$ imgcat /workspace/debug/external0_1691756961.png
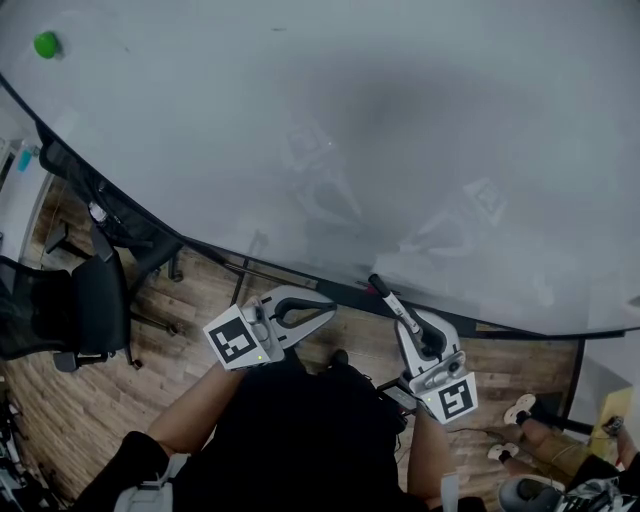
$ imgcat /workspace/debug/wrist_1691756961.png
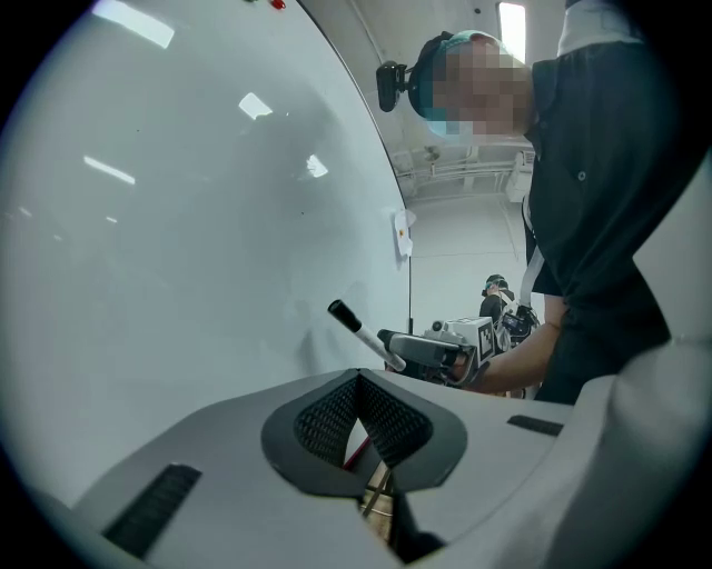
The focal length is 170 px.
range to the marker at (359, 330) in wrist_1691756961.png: 16.6cm
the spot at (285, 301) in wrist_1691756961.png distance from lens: 14.1cm
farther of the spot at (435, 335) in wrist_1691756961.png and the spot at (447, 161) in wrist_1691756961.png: the spot at (447, 161) in wrist_1691756961.png
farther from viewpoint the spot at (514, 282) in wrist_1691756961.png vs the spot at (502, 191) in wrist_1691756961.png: the spot at (502, 191) in wrist_1691756961.png
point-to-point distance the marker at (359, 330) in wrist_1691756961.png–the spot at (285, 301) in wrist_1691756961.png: 7.7cm
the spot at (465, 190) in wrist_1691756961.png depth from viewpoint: 219.8cm
